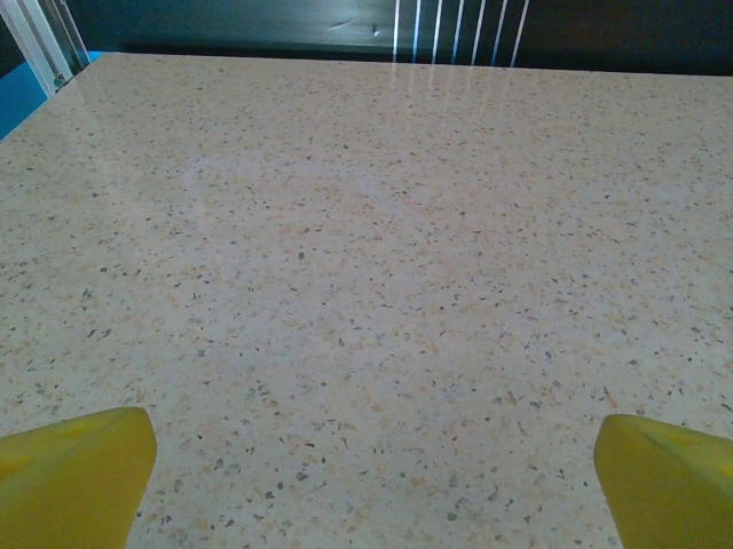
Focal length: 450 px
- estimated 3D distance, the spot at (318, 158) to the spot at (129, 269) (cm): 13.4
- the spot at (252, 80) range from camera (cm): 37.0
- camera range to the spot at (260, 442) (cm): 16.6
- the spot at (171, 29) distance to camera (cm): 41.8
